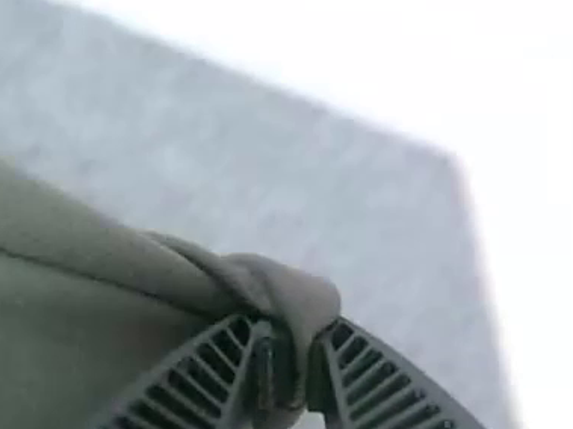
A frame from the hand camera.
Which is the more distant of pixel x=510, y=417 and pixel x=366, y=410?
As for pixel x=510, y=417 and pixel x=366, y=410, the farther away is pixel x=510, y=417.

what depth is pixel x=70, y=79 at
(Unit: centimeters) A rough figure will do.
Judging by eye, pixel x=70, y=79 is 50 cm from the camera.

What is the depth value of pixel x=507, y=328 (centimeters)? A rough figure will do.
The camera sees pixel x=507, y=328 at a depth of 61 cm.

